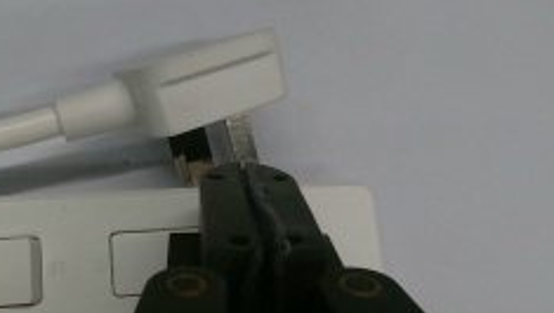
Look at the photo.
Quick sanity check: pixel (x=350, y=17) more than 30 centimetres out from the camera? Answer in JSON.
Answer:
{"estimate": false}
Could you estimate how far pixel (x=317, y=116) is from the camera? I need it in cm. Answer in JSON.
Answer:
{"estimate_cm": 15.8}
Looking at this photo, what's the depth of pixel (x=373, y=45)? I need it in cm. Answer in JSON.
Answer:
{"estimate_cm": 17.1}
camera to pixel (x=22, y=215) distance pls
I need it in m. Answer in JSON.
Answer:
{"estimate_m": 0.100}
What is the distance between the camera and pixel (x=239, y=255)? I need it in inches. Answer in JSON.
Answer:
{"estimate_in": 3.1}
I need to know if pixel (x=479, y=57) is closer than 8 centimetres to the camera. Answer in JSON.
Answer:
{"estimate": false}
